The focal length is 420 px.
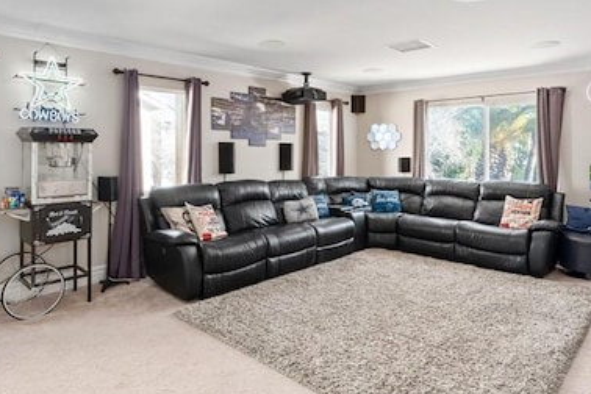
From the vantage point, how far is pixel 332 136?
23.1ft

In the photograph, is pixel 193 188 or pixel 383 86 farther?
pixel 383 86

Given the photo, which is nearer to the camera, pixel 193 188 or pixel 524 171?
pixel 193 188

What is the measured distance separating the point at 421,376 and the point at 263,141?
12.9ft

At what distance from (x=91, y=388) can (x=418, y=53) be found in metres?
4.37

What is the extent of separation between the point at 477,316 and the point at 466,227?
1.80 meters

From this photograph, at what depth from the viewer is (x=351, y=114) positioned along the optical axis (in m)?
7.34

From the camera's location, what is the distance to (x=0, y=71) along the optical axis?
351cm

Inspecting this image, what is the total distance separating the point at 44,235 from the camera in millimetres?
3406

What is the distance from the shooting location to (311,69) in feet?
18.7

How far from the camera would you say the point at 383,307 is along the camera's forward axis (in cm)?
362

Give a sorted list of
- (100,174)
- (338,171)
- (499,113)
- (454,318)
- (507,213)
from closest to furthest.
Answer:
1. (454,318)
2. (100,174)
3. (507,213)
4. (499,113)
5. (338,171)

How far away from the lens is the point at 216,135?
5.25 meters

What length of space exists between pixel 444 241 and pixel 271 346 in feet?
10.1

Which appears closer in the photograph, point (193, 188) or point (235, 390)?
point (235, 390)

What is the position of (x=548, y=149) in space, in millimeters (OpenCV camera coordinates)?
(3154, -614, 5400)

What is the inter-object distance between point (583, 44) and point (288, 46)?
9.99ft

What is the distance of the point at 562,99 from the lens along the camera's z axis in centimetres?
531

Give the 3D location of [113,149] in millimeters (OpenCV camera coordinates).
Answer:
(-1885, -501, 4292)

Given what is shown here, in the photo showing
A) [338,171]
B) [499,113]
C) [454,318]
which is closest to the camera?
[454,318]

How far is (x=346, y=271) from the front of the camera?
4.67m

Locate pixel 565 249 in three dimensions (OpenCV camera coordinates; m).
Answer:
(2.86, 0.54, 4.66)

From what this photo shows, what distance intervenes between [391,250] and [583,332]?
2634mm
